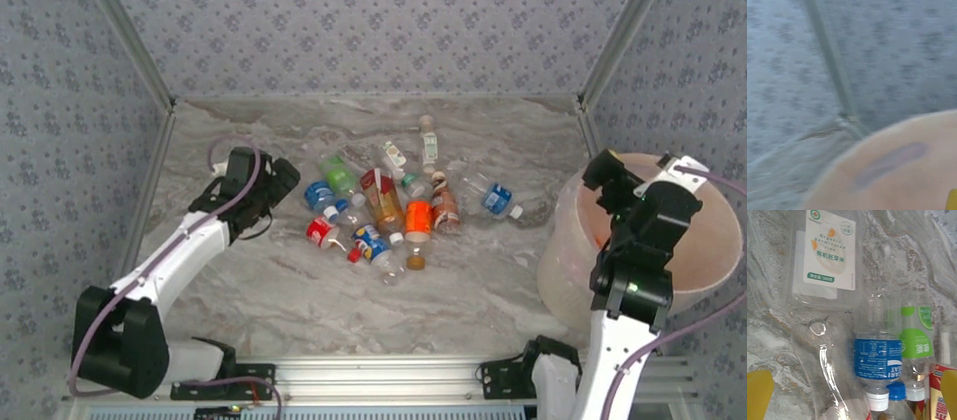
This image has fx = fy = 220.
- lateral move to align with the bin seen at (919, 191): 8.7 centimeters right
